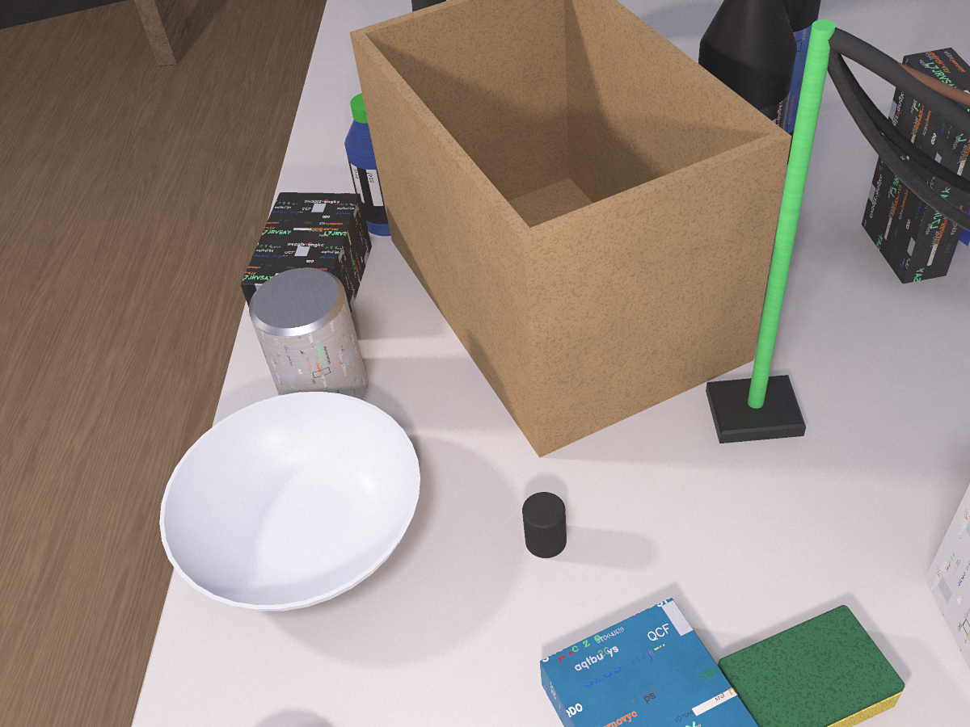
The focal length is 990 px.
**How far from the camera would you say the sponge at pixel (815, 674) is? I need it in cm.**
60.5 cm.

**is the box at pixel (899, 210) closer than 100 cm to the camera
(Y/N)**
Y

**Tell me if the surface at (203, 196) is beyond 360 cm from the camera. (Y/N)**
N

